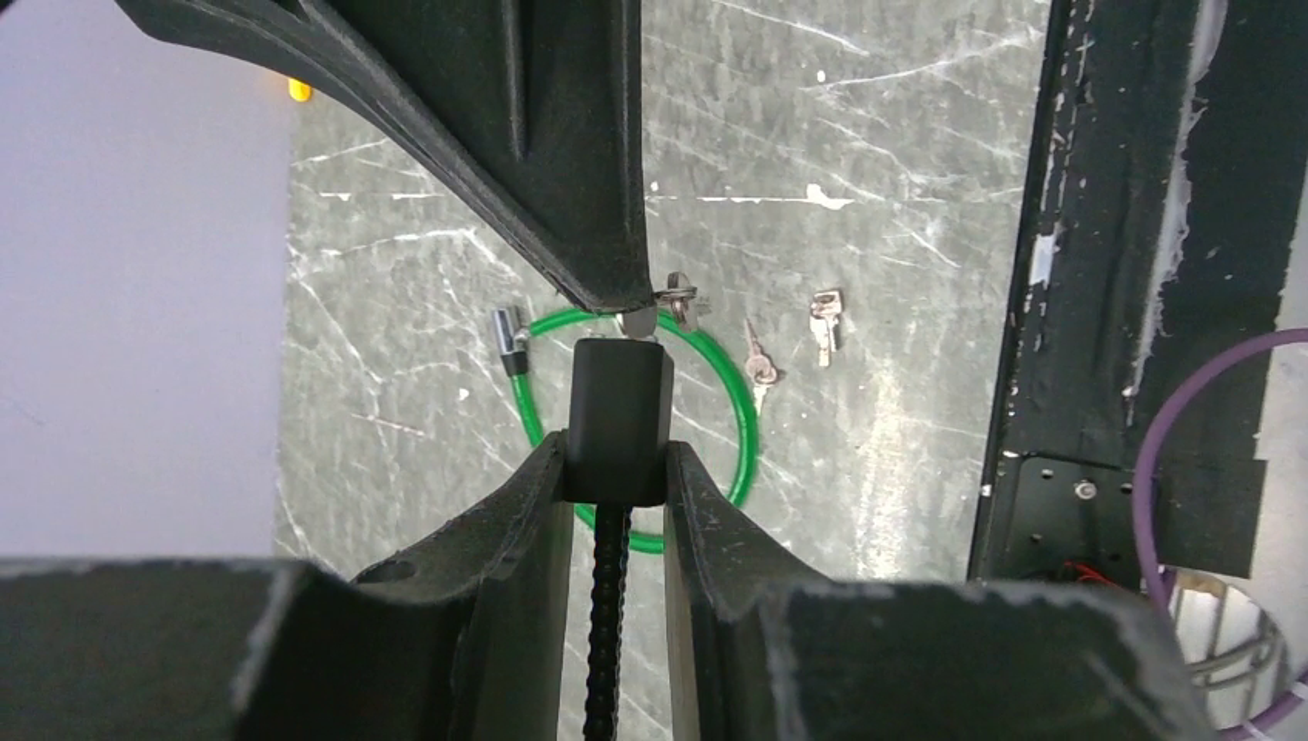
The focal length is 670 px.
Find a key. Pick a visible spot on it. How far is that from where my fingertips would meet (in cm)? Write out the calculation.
Where the fingertips would meet: at (625, 453), depth: about 14.9 cm
Key: at (824, 307), depth: about 46.0 cm
Ahead = object depth - fingertip depth = 46.0 - 14.9 = 31.1 cm
Right of the fingertips: about 12.5 cm
Down from the fingertips: about -6.3 cm
Distance = sqrt(ahead^2 + right^2 + down^2) = sqrt(31.1^2 + 12.5^2 + (-6.3)^2) = 34.1 cm
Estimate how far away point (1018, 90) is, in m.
0.40
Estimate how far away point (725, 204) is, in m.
0.49
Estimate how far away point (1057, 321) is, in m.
0.40
